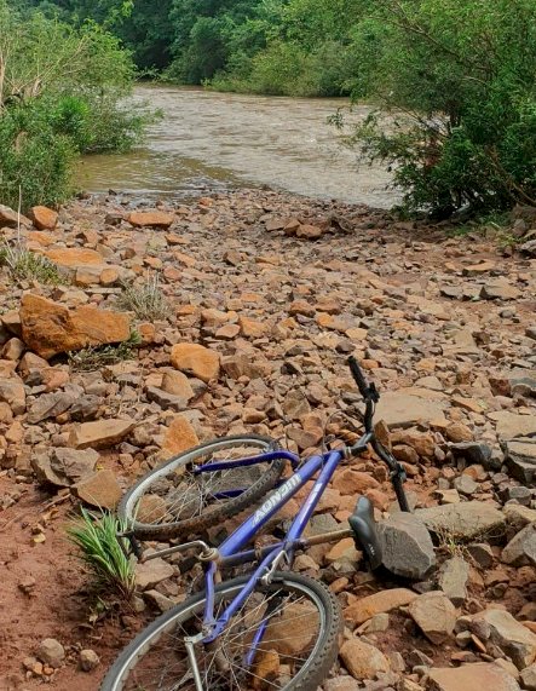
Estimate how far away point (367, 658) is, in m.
2.314
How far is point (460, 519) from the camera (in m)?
3.023
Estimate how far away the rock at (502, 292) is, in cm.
666.8
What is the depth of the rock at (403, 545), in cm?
272.1
